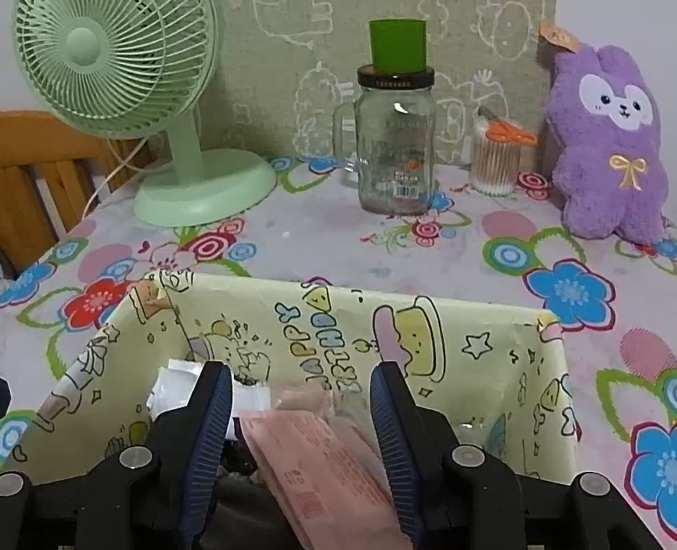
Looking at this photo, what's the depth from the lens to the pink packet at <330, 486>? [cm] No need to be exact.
15cm
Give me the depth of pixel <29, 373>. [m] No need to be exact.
0.27m
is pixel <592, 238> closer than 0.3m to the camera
no
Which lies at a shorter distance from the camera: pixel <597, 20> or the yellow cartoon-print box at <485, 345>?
the yellow cartoon-print box at <485, 345>
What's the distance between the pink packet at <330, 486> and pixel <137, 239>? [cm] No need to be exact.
36cm
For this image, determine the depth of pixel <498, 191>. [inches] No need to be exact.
18in
